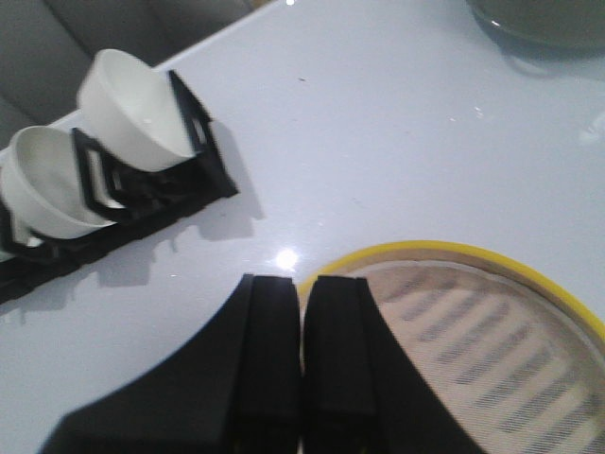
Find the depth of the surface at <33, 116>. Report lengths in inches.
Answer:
27.1 inches, roughly.
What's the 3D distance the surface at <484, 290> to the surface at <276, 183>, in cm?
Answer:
Straight line: 24.7 centimeters.
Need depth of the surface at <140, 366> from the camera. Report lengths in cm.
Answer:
I'd say 43.3 centimeters.
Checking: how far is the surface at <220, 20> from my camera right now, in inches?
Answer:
Looks like 23.8 inches.
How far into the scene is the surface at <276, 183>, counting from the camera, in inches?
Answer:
I'd estimate 18.7 inches.
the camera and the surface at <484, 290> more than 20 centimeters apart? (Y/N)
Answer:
Y
